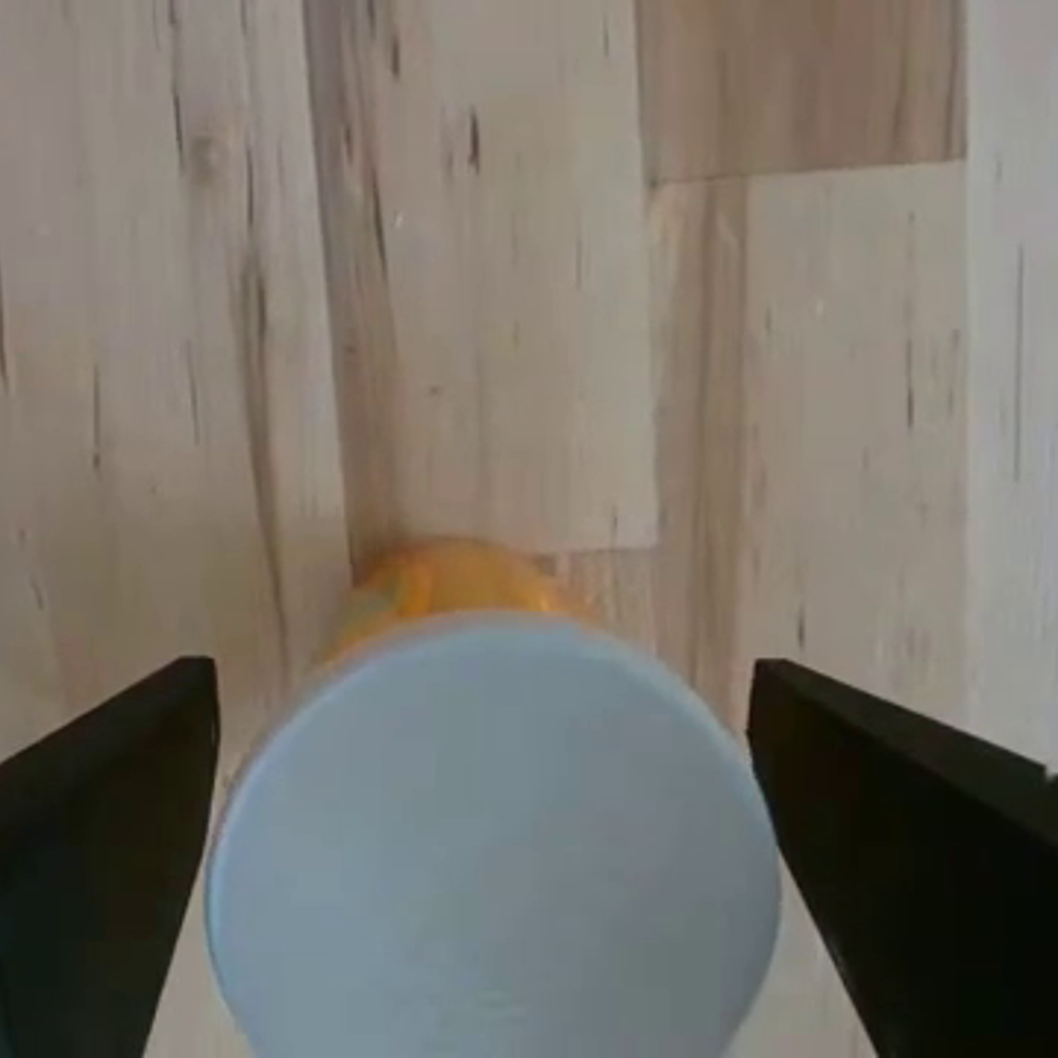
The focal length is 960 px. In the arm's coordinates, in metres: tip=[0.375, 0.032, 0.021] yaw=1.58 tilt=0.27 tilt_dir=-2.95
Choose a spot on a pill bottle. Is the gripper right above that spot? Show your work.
Pill bottle: pixel (477, 809)
Spot straight below the gripper: (500, 693)
Gap right in the image ≈ -0.003 m
Gap up in the image ≈ 0.001 m
Image right, in the arm's axes = (cos(yaw), sin(yaw)) = (cos(1.58), sin(1.58)) = (-0.009, 1.000)
Image up, in the arm's axes = (-sin(yaw), cos(yaw)) = (-1.000, -0.009)
Move = gap right × image right + gap up × image up = -0.003 × (-0.009, 1.000) + 0.001 × (-1.000, -0.009) = (-0.001, -0.003) m
New position = tip + move = (0.375, 0.032) + (-0.001, -0.003) = (0.374, 0.029) m
Length of the move = √((-0.001)² + (-0.003)²) = 0.003 m
Lined up (within 0.02 m)? 0.003 < 0.02, so yes
